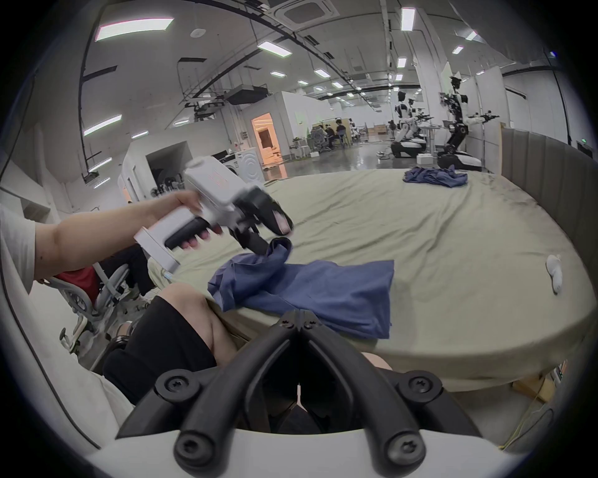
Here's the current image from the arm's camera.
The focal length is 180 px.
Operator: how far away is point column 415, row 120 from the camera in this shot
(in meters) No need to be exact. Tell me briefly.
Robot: The estimated depth of point column 415, row 120 from the camera is 2.72 meters.
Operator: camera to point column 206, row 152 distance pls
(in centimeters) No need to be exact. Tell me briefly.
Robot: The camera sees point column 206, row 152 at a depth of 642 centimeters.
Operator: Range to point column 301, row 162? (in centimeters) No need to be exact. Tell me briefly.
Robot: Seen from the camera, point column 301, row 162 lies at a depth of 560 centimeters.
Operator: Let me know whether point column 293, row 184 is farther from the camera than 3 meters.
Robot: nope
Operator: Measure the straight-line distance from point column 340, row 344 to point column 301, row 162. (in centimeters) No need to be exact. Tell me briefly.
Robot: Point column 340, row 344 and point column 301, row 162 are 612 centimeters apart.
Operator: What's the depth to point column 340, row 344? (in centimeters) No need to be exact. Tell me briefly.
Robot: Measured from the camera, point column 340, row 344 is 7 centimeters away.
